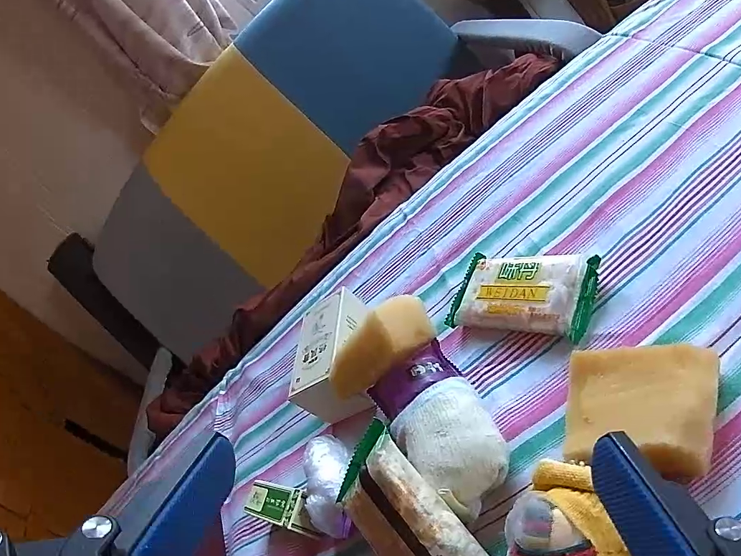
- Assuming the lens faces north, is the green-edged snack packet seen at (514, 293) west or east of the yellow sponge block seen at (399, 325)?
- east
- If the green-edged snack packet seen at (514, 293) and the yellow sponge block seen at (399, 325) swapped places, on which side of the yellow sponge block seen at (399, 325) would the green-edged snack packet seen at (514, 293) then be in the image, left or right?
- left
